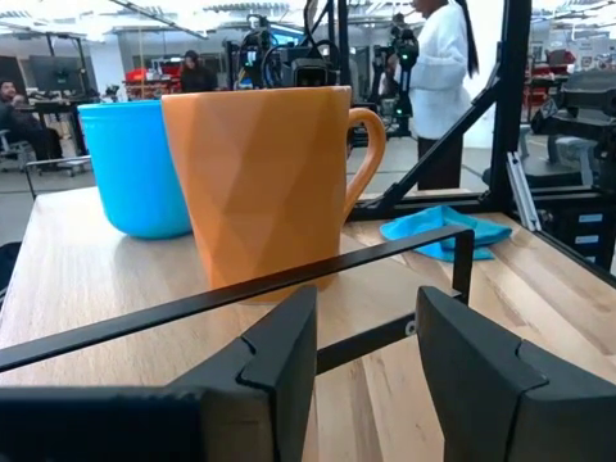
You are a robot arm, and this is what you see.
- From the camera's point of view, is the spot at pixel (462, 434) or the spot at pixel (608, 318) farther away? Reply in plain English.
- The spot at pixel (608, 318) is further.
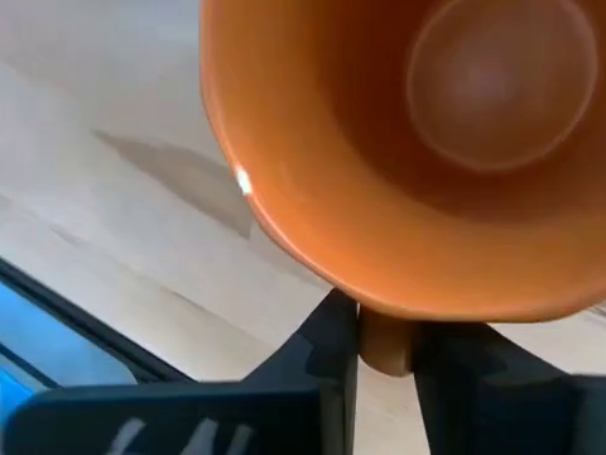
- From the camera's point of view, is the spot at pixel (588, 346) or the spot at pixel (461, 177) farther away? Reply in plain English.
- The spot at pixel (588, 346) is further.
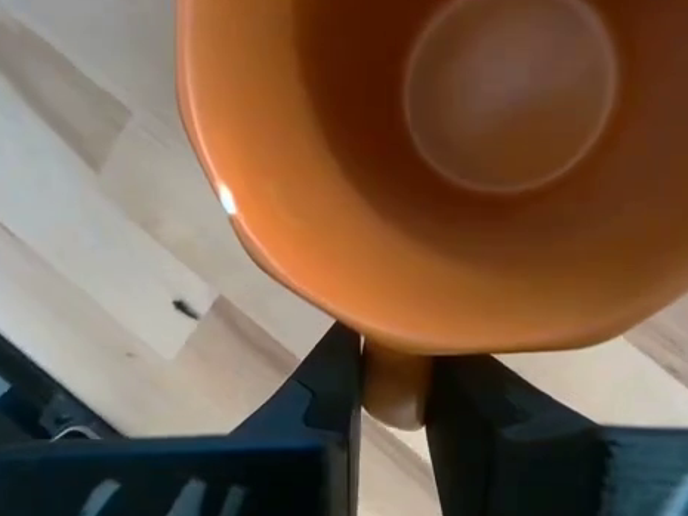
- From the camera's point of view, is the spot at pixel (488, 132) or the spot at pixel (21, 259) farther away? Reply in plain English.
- The spot at pixel (21, 259) is further.
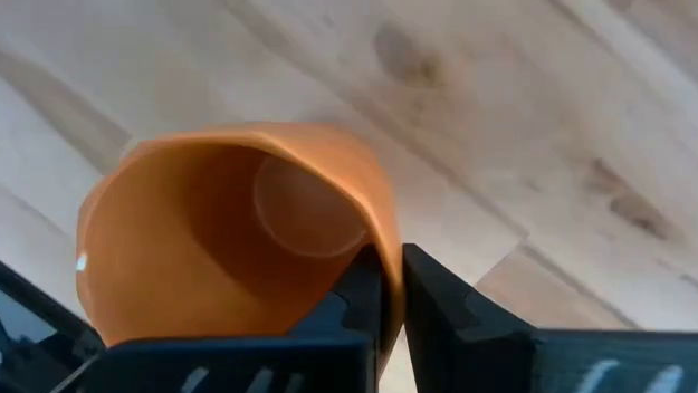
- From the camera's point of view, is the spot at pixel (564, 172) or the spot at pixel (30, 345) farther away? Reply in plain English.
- The spot at pixel (30, 345) is further.
